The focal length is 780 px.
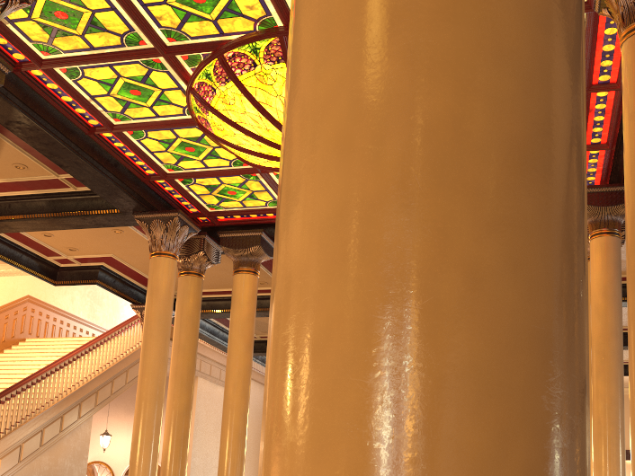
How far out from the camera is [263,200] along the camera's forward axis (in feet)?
35.2

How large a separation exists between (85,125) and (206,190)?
1.97 m

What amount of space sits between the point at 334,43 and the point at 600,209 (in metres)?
8.70

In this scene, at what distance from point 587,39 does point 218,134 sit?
372 centimetres

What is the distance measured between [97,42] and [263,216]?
13.8ft

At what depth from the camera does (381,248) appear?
729 millimetres

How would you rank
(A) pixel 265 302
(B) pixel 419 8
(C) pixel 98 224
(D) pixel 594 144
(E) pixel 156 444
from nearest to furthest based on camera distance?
1. (B) pixel 419 8
2. (D) pixel 594 144
3. (E) pixel 156 444
4. (C) pixel 98 224
5. (A) pixel 265 302

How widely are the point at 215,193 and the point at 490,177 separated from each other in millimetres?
9971

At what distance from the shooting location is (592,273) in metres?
8.86

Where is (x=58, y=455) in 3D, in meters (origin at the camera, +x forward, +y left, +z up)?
(15.33, 5.02, -4.28)

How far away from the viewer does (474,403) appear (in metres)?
0.67

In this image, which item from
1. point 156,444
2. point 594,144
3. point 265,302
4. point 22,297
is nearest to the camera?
point 594,144

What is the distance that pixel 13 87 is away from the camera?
805 centimetres

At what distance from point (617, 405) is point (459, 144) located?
8324mm

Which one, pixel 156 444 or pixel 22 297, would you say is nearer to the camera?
pixel 156 444

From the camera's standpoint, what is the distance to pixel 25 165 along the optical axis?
33.3 ft

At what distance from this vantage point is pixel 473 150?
749 mm

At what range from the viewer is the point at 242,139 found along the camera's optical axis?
8190 millimetres

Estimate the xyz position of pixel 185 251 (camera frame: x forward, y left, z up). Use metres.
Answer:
(11.18, 1.82, -0.20)

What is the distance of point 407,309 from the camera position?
0.70 metres

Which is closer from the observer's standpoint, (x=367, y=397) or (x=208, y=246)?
(x=367, y=397)

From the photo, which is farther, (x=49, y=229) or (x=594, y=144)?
(x=49, y=229)

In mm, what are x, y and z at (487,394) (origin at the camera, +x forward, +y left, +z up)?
(673, -153, -138)
